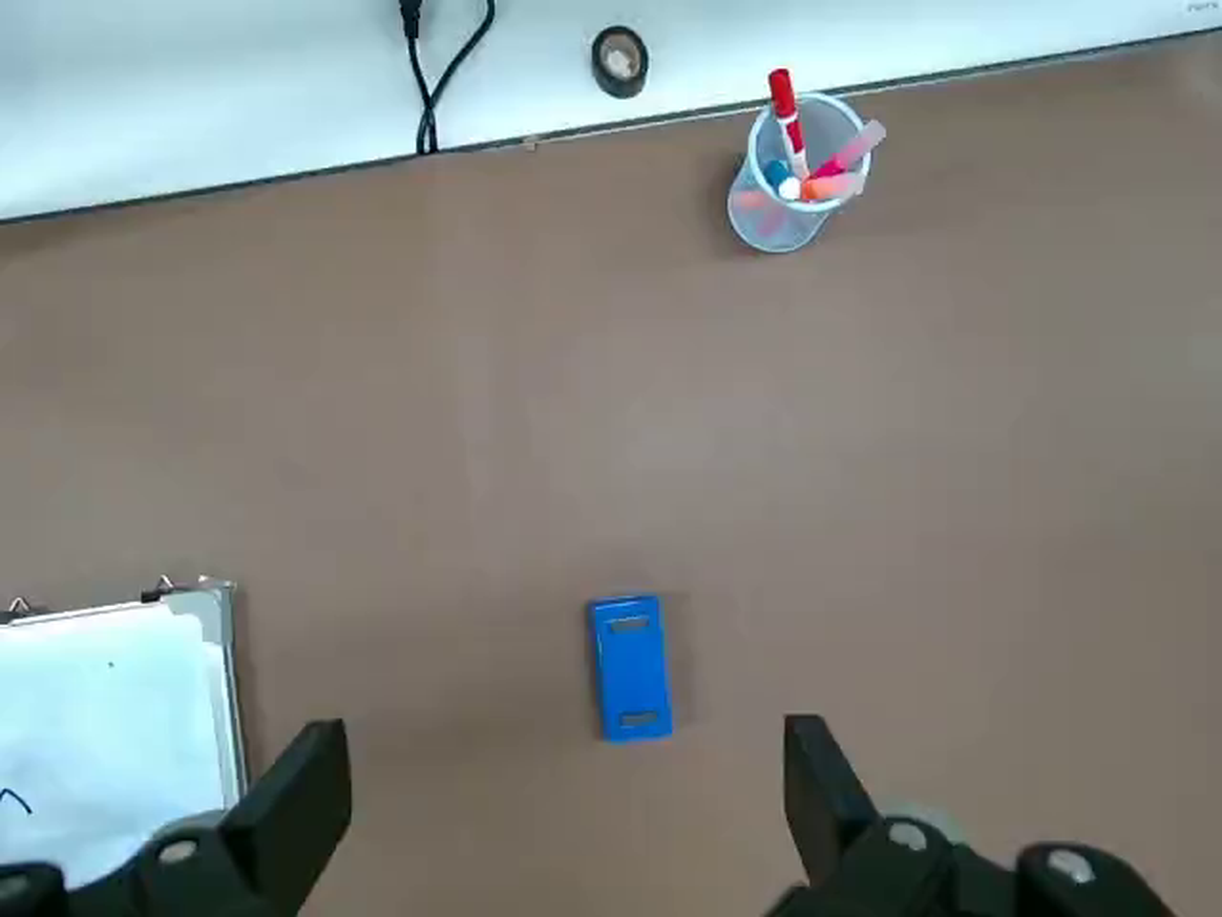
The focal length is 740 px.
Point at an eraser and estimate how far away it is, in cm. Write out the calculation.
Pixel: (629, 665)
Edge pixels: (623, 597), (638, 740)
Size in the image = √((638 − 623)² + (740 − 597)²) = 144 px
True size ≈ 11.1 cm
Distance = focal length × true size ÷ size in the image = 740 × 11.1 ÷ 144 = 57.0 cm
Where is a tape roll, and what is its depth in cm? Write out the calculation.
Pixel: (621, 58)
Edge pixels: (590, 62), (648, 62)
Size in the image = 648 − 590 = 58 px
True size ≈ 4.9 cm
Distance = focal length × true size ÷ size in the image = 740 × 4.9 ÷ 58 = 62.5 cm
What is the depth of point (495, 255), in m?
0.624
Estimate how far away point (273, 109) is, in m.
0.630
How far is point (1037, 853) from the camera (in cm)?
9.2
